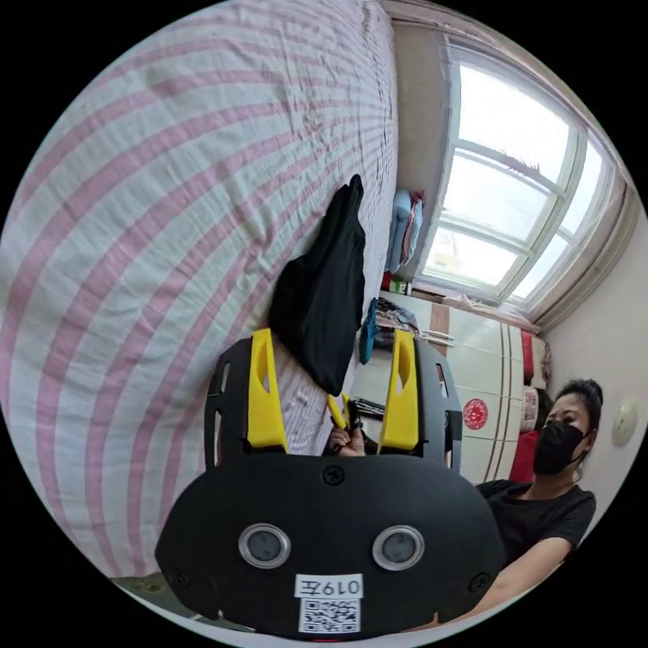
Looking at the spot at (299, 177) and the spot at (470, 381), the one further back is the spot at (470, 381).
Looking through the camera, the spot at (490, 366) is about 1.9m away.
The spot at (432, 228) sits 1.9m from the camera.
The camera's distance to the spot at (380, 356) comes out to 2.1m.
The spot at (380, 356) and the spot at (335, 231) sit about 2.0m from each other.
